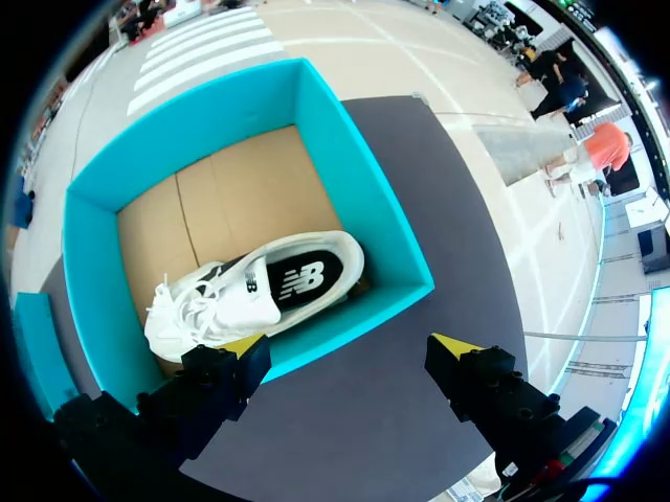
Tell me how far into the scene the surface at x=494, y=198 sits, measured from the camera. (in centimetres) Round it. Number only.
145
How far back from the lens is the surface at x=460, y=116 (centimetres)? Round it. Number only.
151
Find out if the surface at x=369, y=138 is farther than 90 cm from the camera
No.
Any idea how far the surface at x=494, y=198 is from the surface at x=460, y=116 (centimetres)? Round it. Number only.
81
